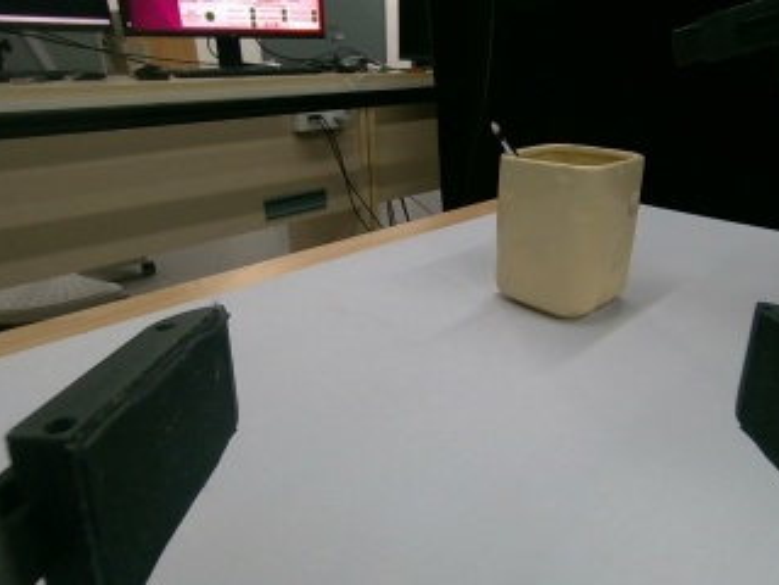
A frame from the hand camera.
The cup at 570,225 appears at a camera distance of 344 mm.
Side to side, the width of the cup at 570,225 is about 99 mm.
